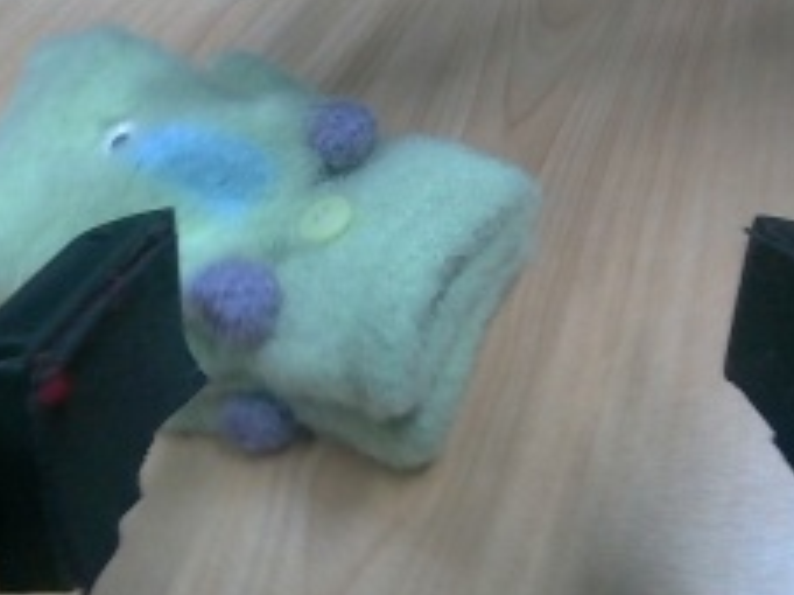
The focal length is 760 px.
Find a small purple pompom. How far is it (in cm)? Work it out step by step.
Position in the image: (344, 124)
Endpoints: (309, 138), (376, 138)
Apparent size = 376 − 309 = 67 px
Physical size ≈ 1.3 cm
Distance = focal length × physical size ÷ apparent size = 760 × 1.3 ÷ 67 = 14.7 cm
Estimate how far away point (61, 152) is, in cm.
14.4
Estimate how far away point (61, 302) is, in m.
0.077
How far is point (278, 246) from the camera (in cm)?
13.9
